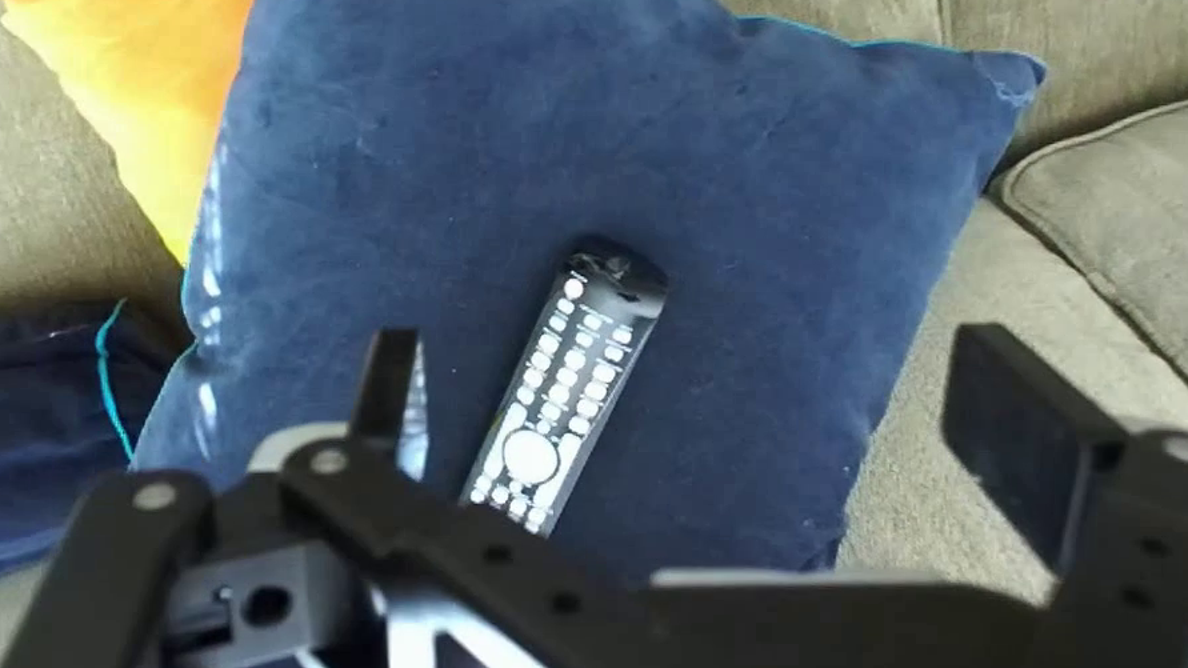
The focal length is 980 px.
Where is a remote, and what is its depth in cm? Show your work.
Position in the image: (586, 343)
Edge pixels: (519, 362), (612, 405)
Size in pixels = √((612 − 519)² + (405 − 362)²) = 102 px
Actual size ≈ 4.6 cm
Depth = focal length × actual size ÷ size in pixels = 980 × 4.6 ÷ 102 = 44.2 cm
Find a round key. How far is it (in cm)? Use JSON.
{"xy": [532, 459], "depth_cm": 45.3}
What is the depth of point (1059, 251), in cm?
77.6
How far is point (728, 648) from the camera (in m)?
0.081
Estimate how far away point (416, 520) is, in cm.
9.9
